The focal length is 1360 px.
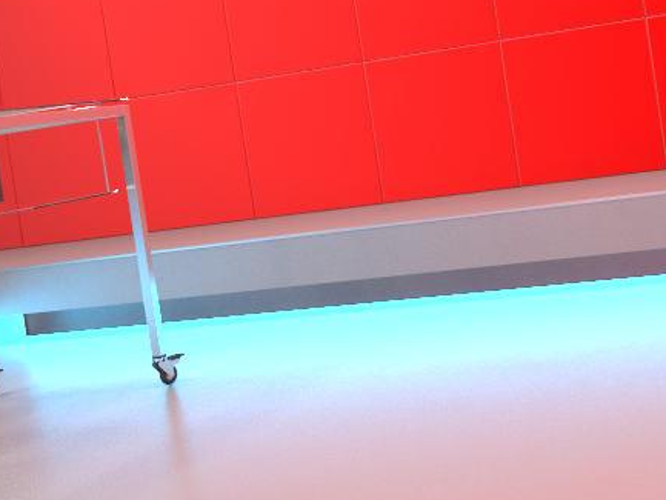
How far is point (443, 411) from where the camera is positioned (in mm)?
2587

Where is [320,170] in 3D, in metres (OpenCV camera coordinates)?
(-0.04, -0.28, 4.85)

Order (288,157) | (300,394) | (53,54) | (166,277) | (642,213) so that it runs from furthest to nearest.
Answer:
(53,54)
(288,157)
(166,277)
(642,213)
(300,394)

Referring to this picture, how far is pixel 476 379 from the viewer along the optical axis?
2827mm

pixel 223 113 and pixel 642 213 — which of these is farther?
pixel 223 113

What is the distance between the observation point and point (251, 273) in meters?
4.11

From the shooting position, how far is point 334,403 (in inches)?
111

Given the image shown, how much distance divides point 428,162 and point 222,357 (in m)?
1.36

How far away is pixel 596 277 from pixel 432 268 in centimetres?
47

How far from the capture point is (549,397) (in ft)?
8.38

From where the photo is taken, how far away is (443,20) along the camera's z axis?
4.59 m

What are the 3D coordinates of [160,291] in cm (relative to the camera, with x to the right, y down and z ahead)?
(-52, 12, 424)

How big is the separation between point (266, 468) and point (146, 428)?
0.56 m

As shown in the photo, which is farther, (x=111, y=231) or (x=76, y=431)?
(x=111, y=231)

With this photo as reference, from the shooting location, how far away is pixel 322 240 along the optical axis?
400 cm

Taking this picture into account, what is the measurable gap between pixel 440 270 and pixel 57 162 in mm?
1980

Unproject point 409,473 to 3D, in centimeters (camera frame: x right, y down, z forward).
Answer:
(12, 35, 220)

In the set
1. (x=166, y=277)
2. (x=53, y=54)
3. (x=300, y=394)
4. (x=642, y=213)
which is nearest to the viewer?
(x=300, y=394)

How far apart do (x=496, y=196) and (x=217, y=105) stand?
118cm

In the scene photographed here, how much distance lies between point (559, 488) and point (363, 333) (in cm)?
168

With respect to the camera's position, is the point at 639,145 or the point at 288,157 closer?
the point at 639,145

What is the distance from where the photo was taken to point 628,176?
4.33 m

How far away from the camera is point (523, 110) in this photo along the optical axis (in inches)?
178
